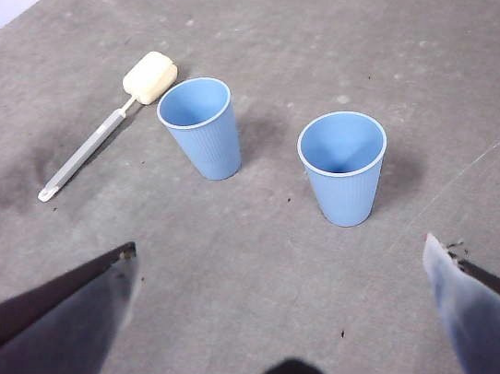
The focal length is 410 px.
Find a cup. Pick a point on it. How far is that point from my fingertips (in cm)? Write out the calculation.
Where the fingertips would meet: pixel (286, 254), depth ≈ 13.4 cm
Cup: pixel (341, 146), depth ≈ 43.9 cm
Forward = object depth - fingertip depth = 43.9 - 13.4 = 30.5 cm
Right of the fingertips ≈ 5.8 cm
Down from the fingertips ≈ -5.6 cm
Straight-line distance = sqrt(forward^2 + right^2 + down^2) = sqrt(30.5^2 + 5.8^2 + (-5.6)^2) = 31.5 cm
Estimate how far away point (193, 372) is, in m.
0.38
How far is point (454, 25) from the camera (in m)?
0.64
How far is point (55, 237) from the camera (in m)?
0.51
